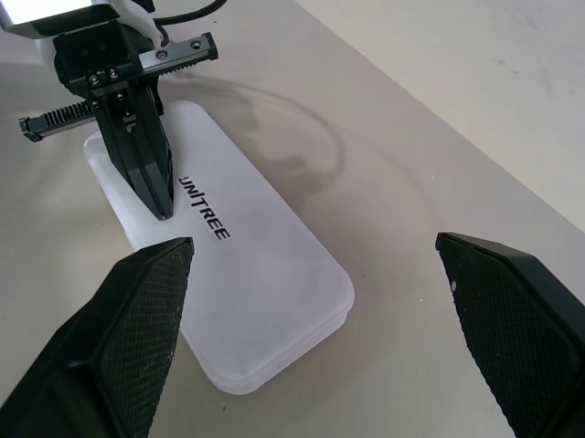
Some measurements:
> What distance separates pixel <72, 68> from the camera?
That's 17.9 centimeters.
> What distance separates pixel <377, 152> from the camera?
That's 26.9 centimeters.
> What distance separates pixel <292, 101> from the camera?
That's 29.2 centimeters.
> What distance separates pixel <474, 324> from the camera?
That's 8.3 centimeters.
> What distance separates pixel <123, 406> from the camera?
That's 6.1 centimeters.
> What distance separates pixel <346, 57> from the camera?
That's 34.0 centimeters.
